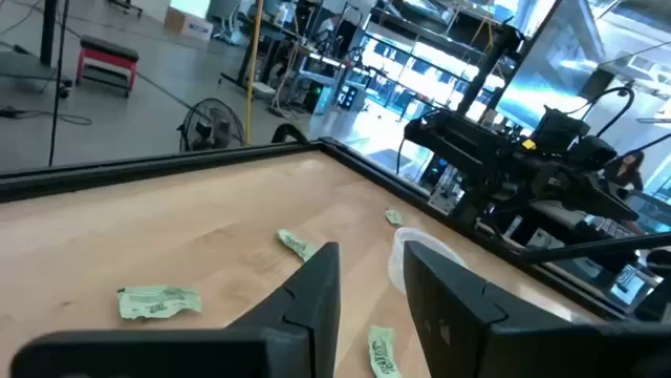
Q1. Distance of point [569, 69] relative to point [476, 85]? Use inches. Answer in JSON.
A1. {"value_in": 14}

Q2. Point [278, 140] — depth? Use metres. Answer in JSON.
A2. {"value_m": 0.76}

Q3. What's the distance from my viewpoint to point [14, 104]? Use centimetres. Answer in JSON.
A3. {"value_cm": 210}

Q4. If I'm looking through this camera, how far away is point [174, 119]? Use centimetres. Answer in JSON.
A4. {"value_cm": 295}

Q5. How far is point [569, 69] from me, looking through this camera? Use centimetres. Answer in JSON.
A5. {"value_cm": 126}

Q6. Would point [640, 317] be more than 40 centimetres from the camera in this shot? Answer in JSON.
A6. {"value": true}

